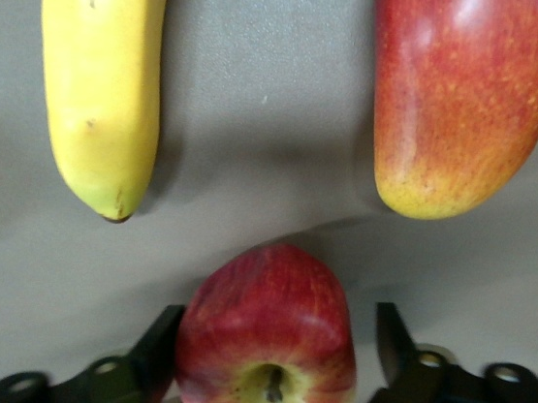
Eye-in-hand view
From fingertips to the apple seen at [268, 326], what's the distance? about 1.7 in
